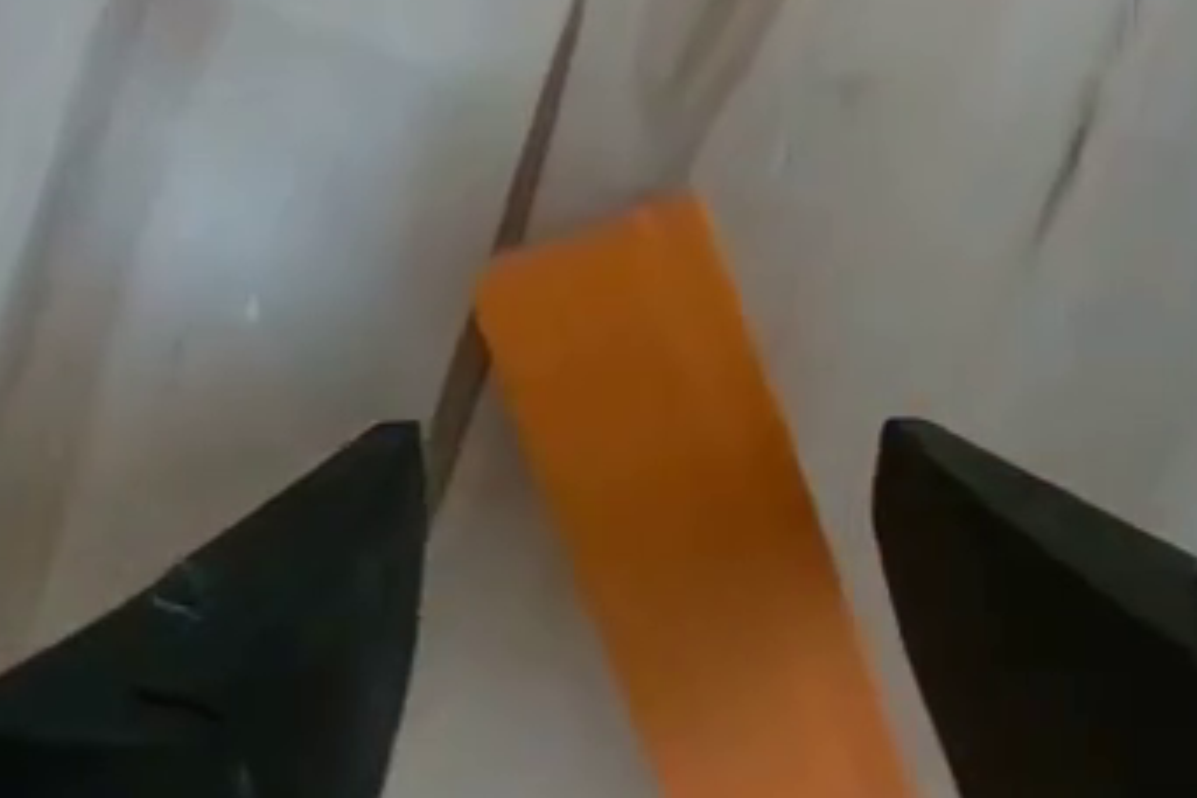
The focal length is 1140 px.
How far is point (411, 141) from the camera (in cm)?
11.5
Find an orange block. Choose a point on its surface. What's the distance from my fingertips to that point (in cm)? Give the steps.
Where the fingertips would meet: at (681, 485), depth ≈ 10.9 cm
Orange block: at (656, 439), depth ≈ 10.6 cm
Ahead = object depth - fingertip depth = 10.6 - 10.9 = -0.3 cm
Right of the fingertips ≈ -0.3 cm
Down from the fingertips ≈ -0.5 cm
Distance = √(ahead² + right² + down²) = √((-0.3)² + (-0.3)² + (-0.5)²) = 0.7 cm
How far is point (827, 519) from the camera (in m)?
0.123
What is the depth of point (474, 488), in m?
0.118
